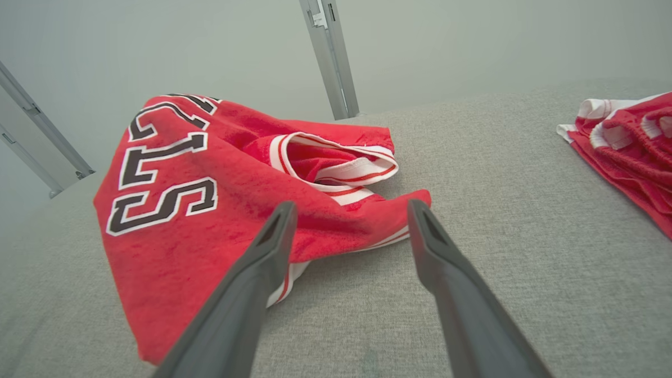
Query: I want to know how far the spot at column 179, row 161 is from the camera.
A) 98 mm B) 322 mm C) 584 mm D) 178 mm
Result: D
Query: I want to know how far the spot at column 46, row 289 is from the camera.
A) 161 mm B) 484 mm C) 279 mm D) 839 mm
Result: C
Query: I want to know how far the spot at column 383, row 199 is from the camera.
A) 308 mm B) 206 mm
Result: B
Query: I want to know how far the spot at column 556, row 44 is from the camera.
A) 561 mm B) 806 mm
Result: A
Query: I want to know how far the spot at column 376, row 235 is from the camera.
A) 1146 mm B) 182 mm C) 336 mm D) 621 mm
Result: B
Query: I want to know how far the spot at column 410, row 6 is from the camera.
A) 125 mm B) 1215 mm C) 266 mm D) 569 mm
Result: D
